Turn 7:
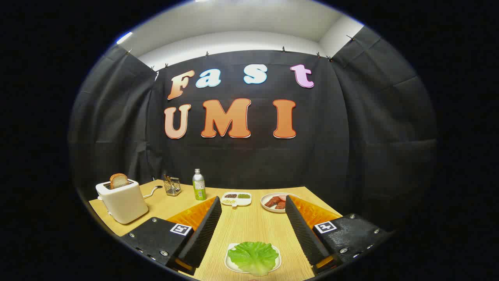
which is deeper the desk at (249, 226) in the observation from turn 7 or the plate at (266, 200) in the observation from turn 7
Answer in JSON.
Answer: {"result": "plate"}
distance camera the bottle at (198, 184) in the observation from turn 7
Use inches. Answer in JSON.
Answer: {"result_in": 23.5}
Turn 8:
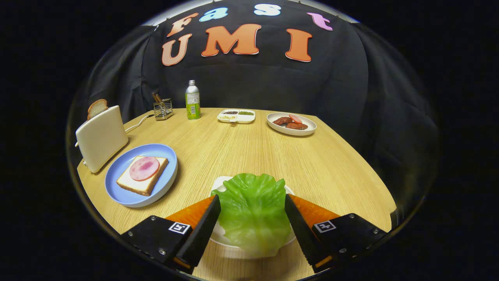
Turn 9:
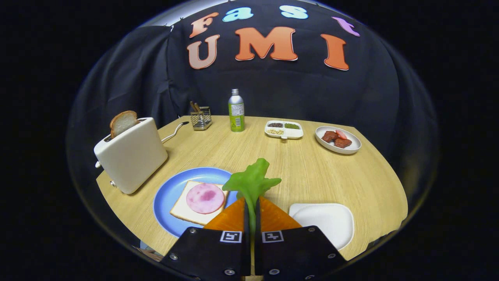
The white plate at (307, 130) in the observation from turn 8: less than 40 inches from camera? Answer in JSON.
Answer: {"result": true}
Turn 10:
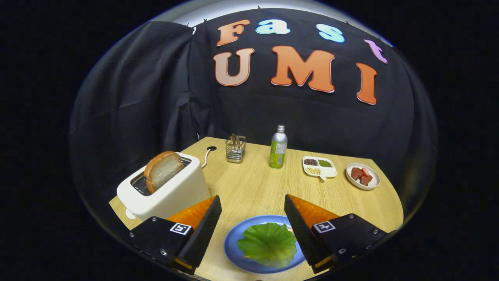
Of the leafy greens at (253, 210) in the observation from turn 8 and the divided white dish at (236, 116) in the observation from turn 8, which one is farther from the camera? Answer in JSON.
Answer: {"result": "divided white dish"}
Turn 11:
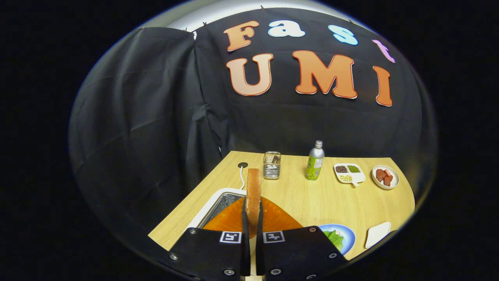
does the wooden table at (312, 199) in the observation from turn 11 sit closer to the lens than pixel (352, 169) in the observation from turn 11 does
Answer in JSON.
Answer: {"result": true}
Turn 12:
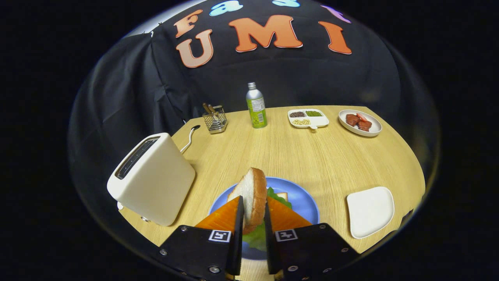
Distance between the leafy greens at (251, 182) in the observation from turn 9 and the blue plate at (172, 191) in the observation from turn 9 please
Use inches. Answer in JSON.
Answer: {"result_in": 8.3}
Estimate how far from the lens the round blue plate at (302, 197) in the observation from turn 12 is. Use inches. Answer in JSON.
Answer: {"result_in": 8.8}
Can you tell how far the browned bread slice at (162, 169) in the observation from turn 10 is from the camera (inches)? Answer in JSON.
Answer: {"result_in": 7.3}
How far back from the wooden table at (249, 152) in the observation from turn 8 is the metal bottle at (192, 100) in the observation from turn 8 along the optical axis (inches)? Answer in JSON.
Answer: {"result_in": 5.8}
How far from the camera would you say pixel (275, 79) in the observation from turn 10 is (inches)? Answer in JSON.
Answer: {"result_in": 25.6}
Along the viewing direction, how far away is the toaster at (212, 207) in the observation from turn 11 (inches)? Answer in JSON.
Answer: {"result_in": 9.6}
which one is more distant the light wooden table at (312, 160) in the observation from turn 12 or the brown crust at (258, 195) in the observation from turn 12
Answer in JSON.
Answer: {"result": "light wooden table"}
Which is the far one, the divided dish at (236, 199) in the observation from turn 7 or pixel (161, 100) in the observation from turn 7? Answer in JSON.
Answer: {"result": "pixel (161, 100) in the observation from turn 7"}
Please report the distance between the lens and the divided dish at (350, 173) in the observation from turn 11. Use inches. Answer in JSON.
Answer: {"result_in": 18.9}
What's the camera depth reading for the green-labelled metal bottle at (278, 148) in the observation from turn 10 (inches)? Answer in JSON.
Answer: {"result_in": 19.6}
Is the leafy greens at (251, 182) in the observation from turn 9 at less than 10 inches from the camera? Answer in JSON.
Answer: {"result": true}
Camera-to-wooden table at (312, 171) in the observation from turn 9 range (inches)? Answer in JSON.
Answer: {"result_in": 12.4}
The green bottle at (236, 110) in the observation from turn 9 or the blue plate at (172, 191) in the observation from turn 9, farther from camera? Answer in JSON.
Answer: {"result": "green bottle"}
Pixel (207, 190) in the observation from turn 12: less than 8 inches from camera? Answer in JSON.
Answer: {"result": false}
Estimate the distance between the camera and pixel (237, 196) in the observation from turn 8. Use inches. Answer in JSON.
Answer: {"result_in": 6.2}
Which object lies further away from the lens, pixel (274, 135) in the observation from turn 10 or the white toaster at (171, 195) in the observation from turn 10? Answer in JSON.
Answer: {"result": "pixel (274, 135) in the observation from turn 10"}
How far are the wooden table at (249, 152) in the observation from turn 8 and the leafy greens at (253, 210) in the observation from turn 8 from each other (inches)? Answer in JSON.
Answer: {"result_in": 8.0}
